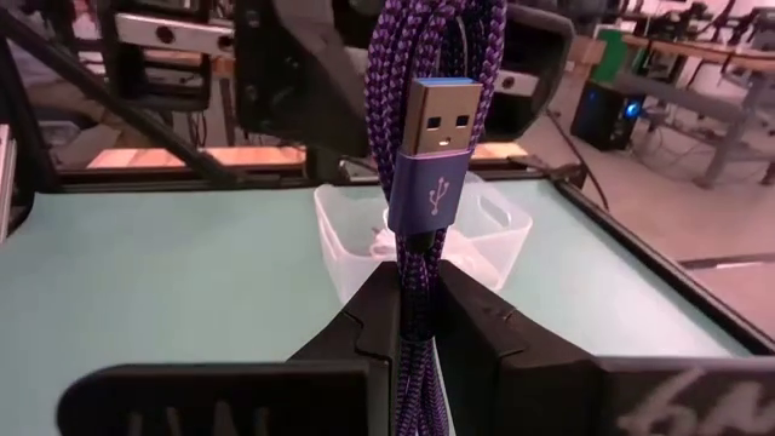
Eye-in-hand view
[request] How big is the USB plug along its longest side? No need to be exact.
[reply] Approx. 32 millimeters
